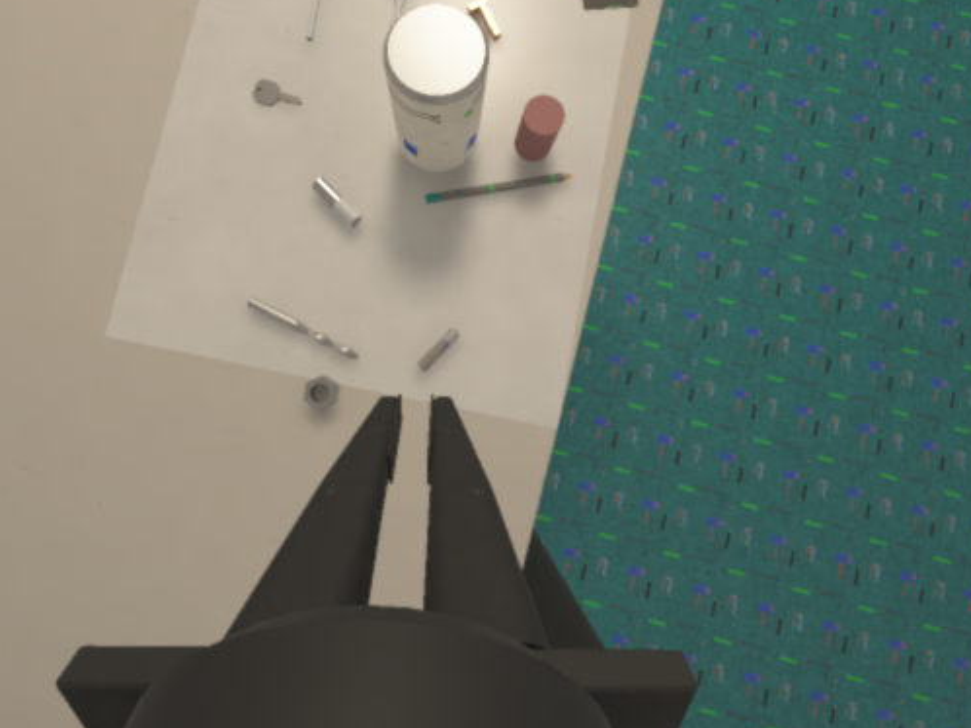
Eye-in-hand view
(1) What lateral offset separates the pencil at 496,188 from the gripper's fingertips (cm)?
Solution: right by 5.4 centimetres
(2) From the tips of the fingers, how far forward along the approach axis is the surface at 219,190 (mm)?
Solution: 294 millimetres
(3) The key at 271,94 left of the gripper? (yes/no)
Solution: yes
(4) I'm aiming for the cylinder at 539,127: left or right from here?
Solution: right
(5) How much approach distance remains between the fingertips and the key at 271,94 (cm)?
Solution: 33.9 centimetres
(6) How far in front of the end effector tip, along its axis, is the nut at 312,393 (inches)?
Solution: 7.7 inches
